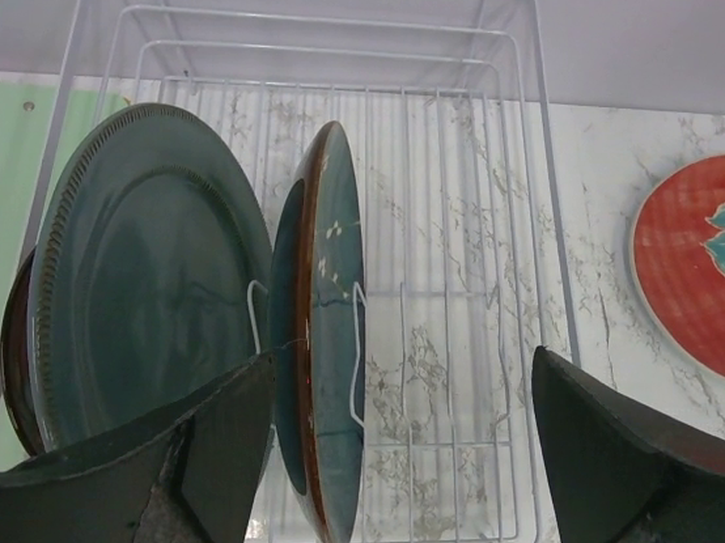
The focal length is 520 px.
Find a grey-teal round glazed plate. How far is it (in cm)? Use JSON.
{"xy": [317, 263], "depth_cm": 18.6}
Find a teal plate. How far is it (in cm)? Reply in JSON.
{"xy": [155, 241], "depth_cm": 23.8}
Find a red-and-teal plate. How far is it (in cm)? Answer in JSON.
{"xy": [724, 237], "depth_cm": 43.8}
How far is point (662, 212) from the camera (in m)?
0.438
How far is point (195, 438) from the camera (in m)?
0.094
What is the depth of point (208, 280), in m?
0.289
